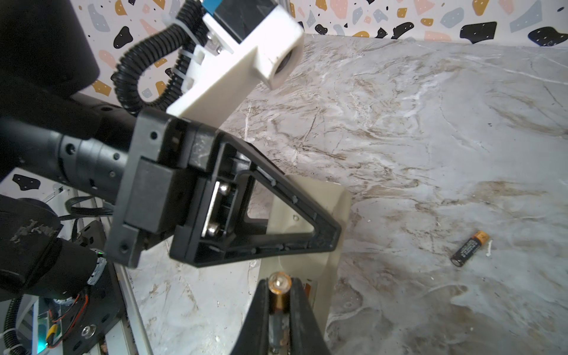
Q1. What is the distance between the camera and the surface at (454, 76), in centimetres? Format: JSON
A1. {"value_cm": 35.7}

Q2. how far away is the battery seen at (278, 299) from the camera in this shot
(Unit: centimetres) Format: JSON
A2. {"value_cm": 8.3}

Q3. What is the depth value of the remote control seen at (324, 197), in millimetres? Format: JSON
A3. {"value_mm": 118}

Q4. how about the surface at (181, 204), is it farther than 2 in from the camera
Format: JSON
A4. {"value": true}

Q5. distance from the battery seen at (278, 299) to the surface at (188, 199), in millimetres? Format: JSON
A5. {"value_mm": 60}

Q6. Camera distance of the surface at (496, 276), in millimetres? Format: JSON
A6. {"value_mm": 185}

